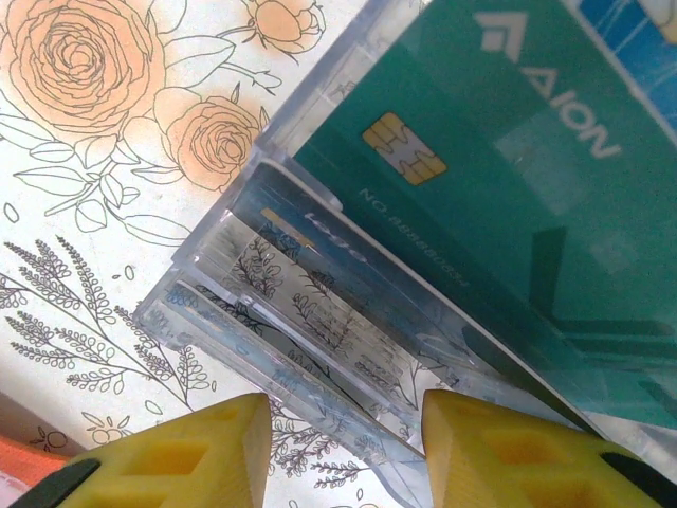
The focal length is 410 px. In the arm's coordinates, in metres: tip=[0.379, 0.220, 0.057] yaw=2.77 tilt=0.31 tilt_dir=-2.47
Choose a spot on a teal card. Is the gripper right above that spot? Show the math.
Teal card: at (508, 180)
Spot straight below the gripper: (323, 341)
Error right in the image: about 0.013 m
Error up in the image: about 0.051 m
Image right, in the arm's axes = (cos(yaw), sin(yaw)) = (cos(2.77), sin(2.77)) = (-0.932, 0.363)
Image up, in the arm's axes = (-sin(yaw), cos(yaw)) = (-0.363, -0.932)
Move = error right * image right + error up * image up = 0.013 * (-0.932, 0.363) + 0.051 * (-0.363, -0.932) = (-0.031, -0.043) m
Goal = tip + move = (0.379, 0.220) + (-0.031, -0.043) = (0.348, 0.177) m
Length of the move = sqrt((-0.031)^2 + (-0.043)^2) = 0.053 m
Lined up (within 0.02 m)? 0.053 >= 0.02, so no
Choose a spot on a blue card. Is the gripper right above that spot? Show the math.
Blue card: at (317, 228)
Spot straight below the gripper: (323, 341)
Error right in the image: about -0.007 m
Error up in the image: about 0.043 m
Image right, in the arm's axes = (cos(yaw), sin(yaw)) = (cos(2.77), sin(2.77)) = (-0.932, 0.363)
Image up, in the arm's axes = (-sin(yaw), cos(yaw)) = (-0.363, -0.932)
Move = error right * image right + error up * image up = -0.007 * (-0.932, 0.363) + 0.043 * (-0.363, -0.932) = (-0.009, -0.043) m
Goal = tip + move = (0.379, 0.220) + (-0.009, -0.043) = (0.370, 0.177) m
Length of the move = sqrt((-0.009)^2 + (-0.043)^2) = 0.044 m
Lined up (within 0.02 m)? 0.044 >= 0.02, so no
